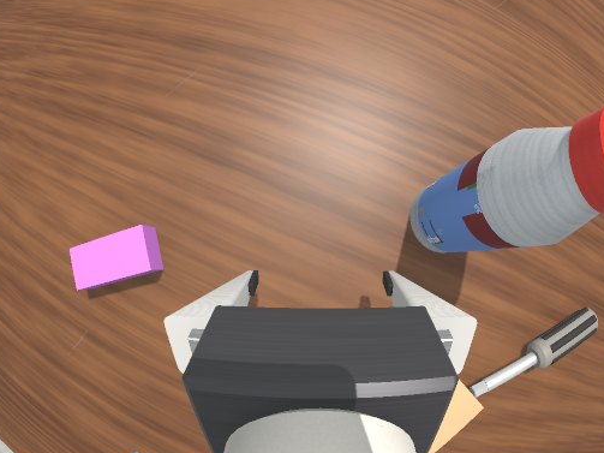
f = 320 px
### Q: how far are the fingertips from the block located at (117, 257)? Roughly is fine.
12 cm

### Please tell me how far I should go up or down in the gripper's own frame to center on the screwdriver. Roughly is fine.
6 cm down

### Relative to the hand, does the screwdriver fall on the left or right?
right

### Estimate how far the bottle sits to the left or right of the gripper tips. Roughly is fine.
7 cm right

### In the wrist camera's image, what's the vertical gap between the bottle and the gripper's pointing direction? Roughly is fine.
6 cm up

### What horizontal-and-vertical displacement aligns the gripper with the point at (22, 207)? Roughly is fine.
24 cm left; 3 cm up

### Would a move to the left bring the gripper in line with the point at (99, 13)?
yes

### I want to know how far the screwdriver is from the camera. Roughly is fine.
17 cm

